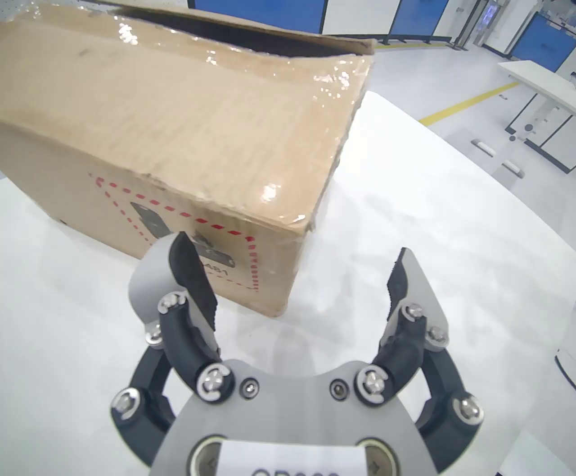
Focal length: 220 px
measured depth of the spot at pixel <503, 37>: 350 cm.
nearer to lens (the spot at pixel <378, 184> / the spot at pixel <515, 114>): The spot at pixel <378, 184>.
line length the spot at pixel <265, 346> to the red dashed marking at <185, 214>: 15 cm.
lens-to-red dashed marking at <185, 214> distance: 12 cm.
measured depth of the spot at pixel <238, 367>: 6 cm.
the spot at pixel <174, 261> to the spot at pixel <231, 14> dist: 262 cm.
